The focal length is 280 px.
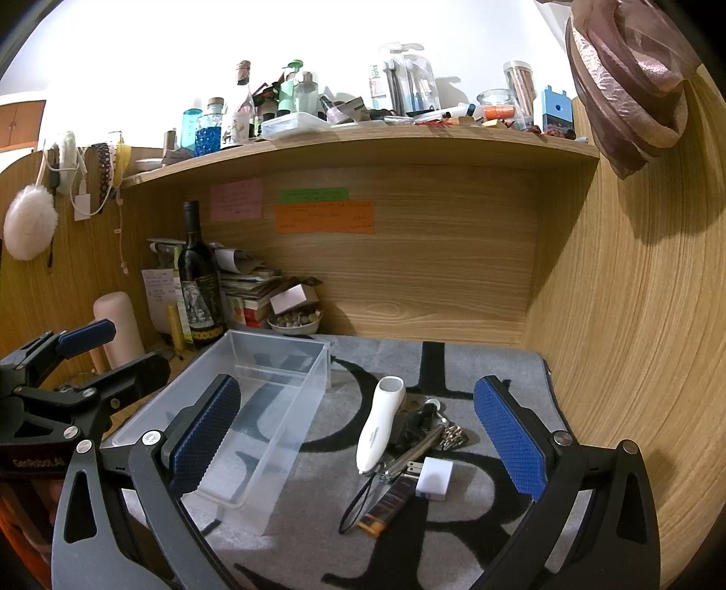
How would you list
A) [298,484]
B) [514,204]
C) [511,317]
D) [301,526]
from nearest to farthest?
1. [301,526]
2. [298,484]
3. [514,204]
4. [511,317]

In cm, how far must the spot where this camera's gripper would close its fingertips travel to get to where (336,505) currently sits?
18.4

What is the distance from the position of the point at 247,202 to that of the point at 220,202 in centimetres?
8.0

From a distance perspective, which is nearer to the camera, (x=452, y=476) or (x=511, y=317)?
(x=452, y=476)

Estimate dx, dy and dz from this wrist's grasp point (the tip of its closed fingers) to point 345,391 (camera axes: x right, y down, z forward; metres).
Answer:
(-0.017, 0.094, 0.267)

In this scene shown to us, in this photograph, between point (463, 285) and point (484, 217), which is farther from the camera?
point (463, 285)

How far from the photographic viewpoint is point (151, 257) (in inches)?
19.54

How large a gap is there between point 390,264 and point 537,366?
32.7cm

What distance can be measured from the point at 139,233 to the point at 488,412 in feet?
2.136

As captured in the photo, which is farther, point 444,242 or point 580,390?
point 444,242

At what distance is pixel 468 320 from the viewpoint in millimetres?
534

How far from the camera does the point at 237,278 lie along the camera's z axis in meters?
0.505

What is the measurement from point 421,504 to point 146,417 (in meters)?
0.296

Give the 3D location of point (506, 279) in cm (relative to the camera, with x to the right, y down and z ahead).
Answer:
(29.1, -4.3, 48.8)

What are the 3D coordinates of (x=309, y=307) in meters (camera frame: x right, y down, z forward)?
(-0.094, 0.011, 0.567)

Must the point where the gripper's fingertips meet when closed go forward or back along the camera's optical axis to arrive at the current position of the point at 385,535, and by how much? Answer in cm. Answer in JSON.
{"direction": "forward", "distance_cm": 5.4}

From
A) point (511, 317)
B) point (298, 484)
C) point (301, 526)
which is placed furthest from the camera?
point (511, 317)

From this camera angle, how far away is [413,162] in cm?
43.3

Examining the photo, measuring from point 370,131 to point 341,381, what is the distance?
345 mm

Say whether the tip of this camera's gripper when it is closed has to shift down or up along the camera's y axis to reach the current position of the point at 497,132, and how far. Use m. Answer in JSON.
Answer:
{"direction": "up", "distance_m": 0.220}

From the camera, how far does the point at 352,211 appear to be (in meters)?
0.519

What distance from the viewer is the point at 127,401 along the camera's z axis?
8.9 cm

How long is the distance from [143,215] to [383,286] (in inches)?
21.33

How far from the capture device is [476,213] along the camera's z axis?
464mm

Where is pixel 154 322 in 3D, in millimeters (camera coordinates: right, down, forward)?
(-454, 46, 514)

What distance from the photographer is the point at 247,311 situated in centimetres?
51.3

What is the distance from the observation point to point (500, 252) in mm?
475
